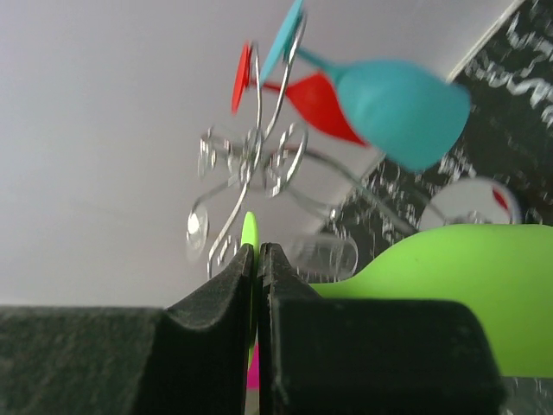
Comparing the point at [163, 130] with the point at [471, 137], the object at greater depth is the point at [163, 130].
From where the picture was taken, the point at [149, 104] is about 22.7 in away.
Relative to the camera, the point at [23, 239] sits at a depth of 30.5 in.
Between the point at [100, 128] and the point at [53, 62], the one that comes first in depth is the point at [53, 62].
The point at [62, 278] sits 35.1 in from the camera.
